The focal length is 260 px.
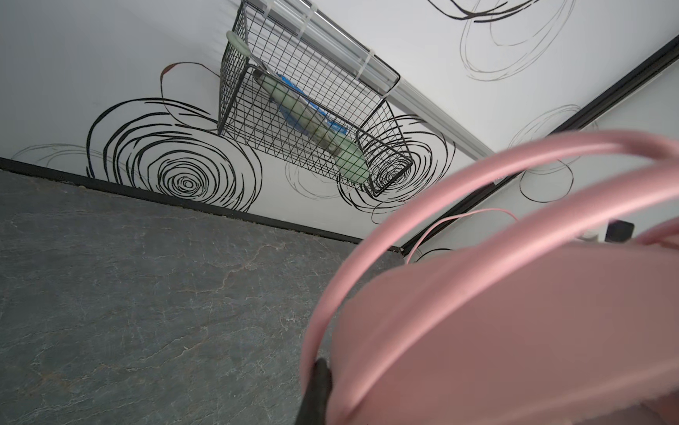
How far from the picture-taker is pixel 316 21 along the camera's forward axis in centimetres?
36.7

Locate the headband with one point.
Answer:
[490, 306]

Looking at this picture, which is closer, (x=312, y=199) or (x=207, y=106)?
(x=207, y=106)

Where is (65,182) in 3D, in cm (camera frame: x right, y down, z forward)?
(-48.9, -5.0, 45.6)

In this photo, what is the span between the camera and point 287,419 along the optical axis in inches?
17.22

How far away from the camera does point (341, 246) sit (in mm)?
782

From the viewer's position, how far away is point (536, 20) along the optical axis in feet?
1.551

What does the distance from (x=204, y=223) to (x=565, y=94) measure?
2.849 feet

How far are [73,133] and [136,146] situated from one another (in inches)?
3.40

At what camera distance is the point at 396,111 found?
1.829 ft

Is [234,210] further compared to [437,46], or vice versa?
[234,210]

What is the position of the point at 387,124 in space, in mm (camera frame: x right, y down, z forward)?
(106, -179, 579)

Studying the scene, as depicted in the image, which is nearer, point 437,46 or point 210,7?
point 210,7

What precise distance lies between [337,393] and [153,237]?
0.538 m

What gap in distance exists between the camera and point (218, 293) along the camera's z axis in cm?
48.9

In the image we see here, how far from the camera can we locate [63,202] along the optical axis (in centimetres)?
42.3

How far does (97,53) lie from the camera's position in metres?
0.373

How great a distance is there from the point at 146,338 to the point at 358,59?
52.0 cm
